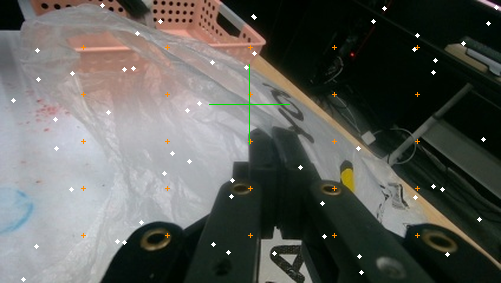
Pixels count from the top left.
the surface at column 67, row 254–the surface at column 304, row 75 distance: 169.7 cm
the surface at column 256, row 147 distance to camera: 10.2 cm
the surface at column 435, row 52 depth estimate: 84.3 cm
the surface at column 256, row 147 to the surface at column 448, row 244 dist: 6.5 cm
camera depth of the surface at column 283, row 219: 8.4 cm
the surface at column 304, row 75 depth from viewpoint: 172.9 cm
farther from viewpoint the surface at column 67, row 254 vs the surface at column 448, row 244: The surface at column 67, row 254
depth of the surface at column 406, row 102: 150.7 cm
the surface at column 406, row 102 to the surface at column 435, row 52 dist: 73.8 cm
